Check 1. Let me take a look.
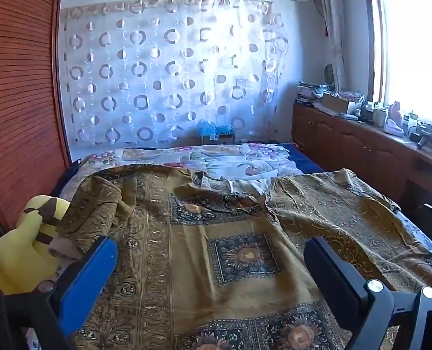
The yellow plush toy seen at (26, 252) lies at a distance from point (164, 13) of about 2.08 m.
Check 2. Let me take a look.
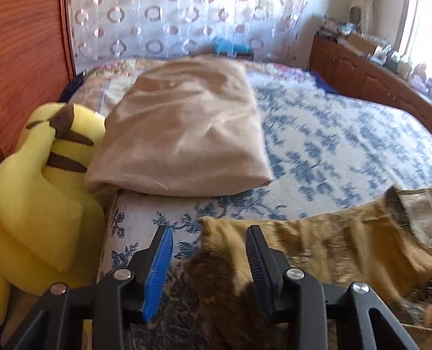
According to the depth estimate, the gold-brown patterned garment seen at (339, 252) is 0.14 m from the camera.
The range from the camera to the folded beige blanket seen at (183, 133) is 0.19 m.
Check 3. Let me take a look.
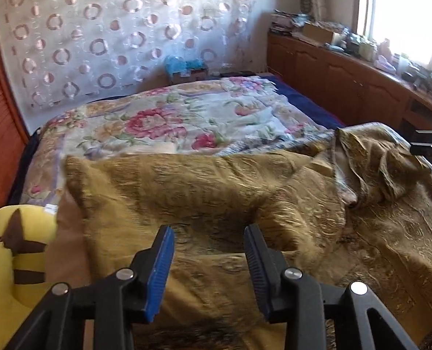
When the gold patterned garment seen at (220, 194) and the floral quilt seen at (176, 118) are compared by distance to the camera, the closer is the gold patterned garment.
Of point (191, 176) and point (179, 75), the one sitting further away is point (179, 75).
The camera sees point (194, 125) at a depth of 0.92 m.
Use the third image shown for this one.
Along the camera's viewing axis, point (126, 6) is 1.26 m out.
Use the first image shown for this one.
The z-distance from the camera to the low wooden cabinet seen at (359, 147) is 1.42 m.
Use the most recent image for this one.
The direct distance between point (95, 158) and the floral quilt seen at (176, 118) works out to 0.40 m.
